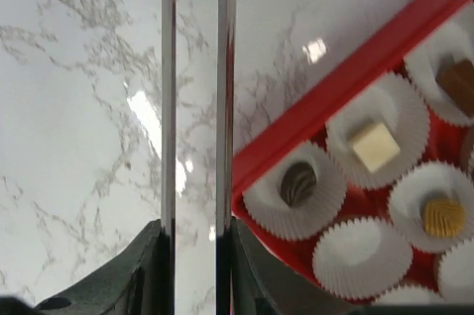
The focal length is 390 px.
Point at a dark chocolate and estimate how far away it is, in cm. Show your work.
Location: (298, 182)
Endpoints: (282, 198), (312, 168)
Size in the image = sqrt((312 - 282)^2 + (198 - 168)^2) = 42 px
Real size: about 3.2 cm
Depth = focal length * real size / size in the image = 390 * 3.2 / 42 = 29.7 cm
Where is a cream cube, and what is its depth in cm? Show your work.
Location: (374, 145)
Endpoints: (362, 129), (387, 162)
Size in the image = sqrt((387 - 362)^2 + (162 - 129)^2) = 41 px
Real size: about 3.0 cm
Depth = focal length * real size / size in the image = 390 * 3.0 / 41 = 28.5 cm
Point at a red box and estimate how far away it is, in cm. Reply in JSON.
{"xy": [380, 55], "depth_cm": 23.4}
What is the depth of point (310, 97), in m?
0.269
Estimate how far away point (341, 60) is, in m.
0.277
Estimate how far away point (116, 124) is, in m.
0.295
